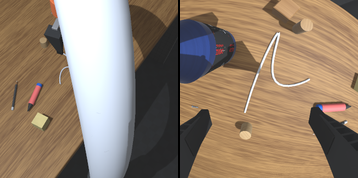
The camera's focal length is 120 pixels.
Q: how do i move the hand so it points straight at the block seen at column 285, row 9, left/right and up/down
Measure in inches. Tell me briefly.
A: Slide 1 in right and 5 in up.
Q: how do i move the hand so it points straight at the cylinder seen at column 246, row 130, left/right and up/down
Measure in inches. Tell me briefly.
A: Slide 1 in left and 4 in down.
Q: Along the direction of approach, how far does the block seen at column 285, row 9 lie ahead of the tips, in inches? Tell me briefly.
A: 3 in more.
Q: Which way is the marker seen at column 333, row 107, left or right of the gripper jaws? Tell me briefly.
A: Should be right.
